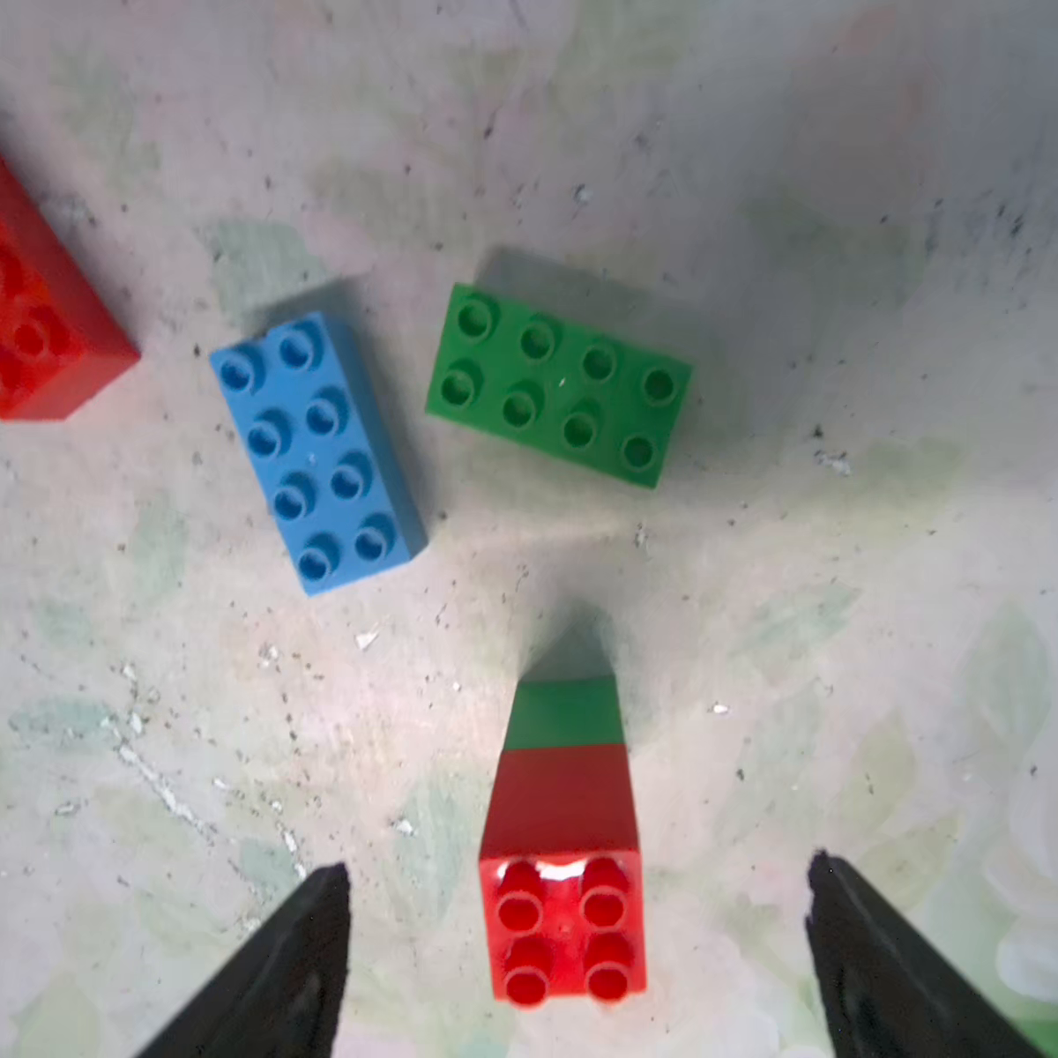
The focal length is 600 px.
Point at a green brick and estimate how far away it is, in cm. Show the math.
Location: (536, 380)
Edge pixels: (440, 346), (673, 426)
Apparent span = √((673 - 440)² + (426 - 346)²) = 246 px
Real span ≈ 6.4 cm
Distance = focal length · real span / apparent span = 600 · 6.4 / 246 = 15.6 cm
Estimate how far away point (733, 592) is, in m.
0.18
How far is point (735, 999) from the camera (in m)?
0.21
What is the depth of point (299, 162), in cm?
16.4
